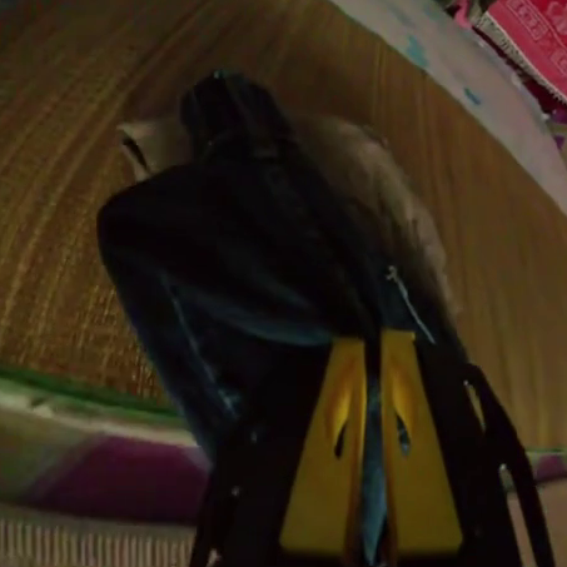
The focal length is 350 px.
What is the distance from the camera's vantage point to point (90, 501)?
0.25 metres

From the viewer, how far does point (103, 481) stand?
0.26 metres

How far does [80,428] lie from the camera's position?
0.892 ft

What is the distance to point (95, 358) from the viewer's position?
0.30 meters

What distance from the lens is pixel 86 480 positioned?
25.7 cm

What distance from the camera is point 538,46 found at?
1.54 meters

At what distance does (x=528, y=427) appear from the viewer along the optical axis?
0.55m

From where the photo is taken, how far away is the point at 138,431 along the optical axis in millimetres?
293
